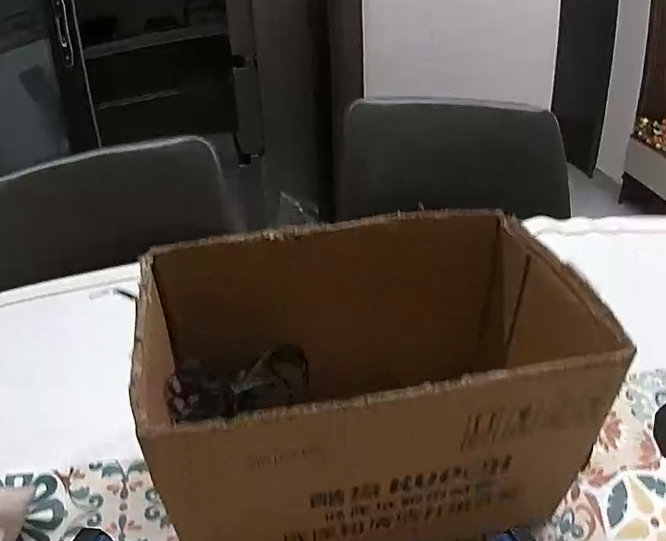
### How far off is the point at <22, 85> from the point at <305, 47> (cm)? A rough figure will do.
80 cm

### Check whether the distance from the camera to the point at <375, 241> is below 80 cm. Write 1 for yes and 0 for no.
1

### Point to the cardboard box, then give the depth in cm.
<378, 410>, 19 cm

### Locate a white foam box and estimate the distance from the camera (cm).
not found

